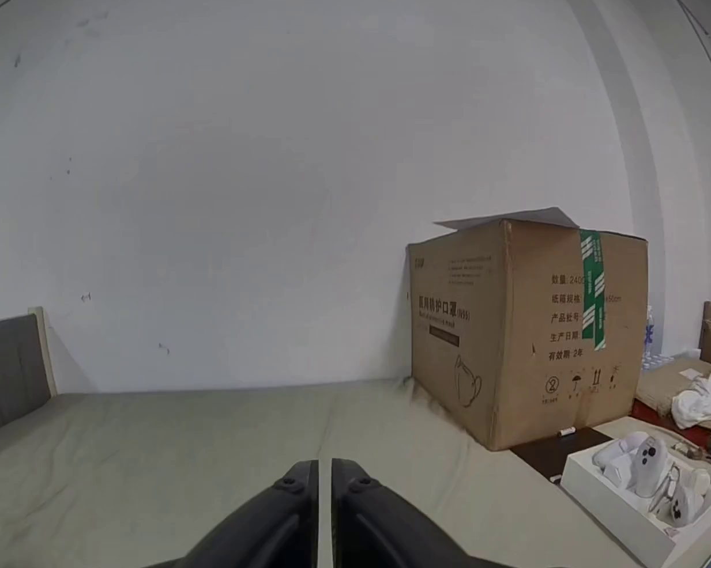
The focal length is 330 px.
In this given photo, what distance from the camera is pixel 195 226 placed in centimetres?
107.2

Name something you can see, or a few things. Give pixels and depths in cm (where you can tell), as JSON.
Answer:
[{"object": "wall", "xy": [217, 157], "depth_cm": 108.3}, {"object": "white tray", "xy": [608, 509]}, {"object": "box", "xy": [531, 334], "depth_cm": 62.0}]

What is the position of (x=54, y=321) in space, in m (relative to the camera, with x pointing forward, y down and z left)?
(0.950, 0.108, 1.224)

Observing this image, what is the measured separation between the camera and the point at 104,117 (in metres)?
0.985

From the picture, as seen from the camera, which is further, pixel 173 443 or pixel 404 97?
pixel 404 97

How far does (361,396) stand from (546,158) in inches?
52.96

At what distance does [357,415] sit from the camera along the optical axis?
33.22 inches

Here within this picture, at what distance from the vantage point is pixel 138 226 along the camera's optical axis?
3.373ft

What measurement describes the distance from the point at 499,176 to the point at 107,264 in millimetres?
1597

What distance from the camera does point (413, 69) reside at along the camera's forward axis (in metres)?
1.214

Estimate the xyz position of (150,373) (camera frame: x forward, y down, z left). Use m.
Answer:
(1.036, 0.319, 0.772)

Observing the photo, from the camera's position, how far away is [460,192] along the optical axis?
1239 mm

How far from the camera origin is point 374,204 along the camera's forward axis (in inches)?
46.84

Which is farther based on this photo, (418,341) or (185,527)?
(418,341)

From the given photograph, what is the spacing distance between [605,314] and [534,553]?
579mm

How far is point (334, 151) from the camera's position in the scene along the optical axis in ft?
3.809

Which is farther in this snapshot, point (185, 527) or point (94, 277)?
point (94, 277)

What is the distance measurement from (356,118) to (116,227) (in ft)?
3.284
